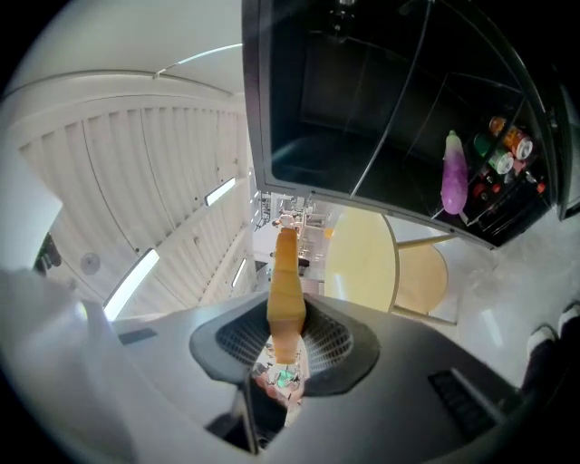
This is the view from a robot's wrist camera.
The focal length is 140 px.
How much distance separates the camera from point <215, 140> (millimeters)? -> The depth is 2409 millimeters.
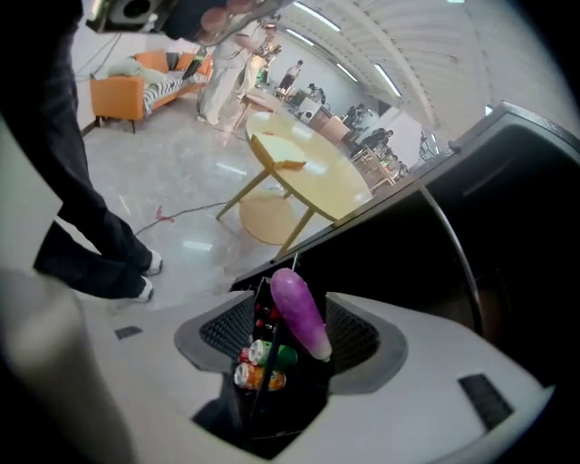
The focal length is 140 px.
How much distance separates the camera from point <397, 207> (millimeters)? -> The depth is 130 millimeters.
